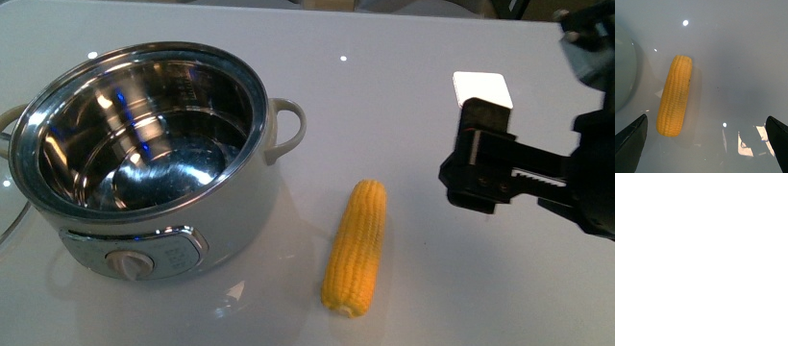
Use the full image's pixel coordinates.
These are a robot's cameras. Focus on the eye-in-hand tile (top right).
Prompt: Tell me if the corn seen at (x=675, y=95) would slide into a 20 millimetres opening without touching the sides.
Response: nope

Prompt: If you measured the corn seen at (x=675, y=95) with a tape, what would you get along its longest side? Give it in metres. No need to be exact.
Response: 0.15 metres

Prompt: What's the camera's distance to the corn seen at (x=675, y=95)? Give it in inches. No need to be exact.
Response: 10 inches

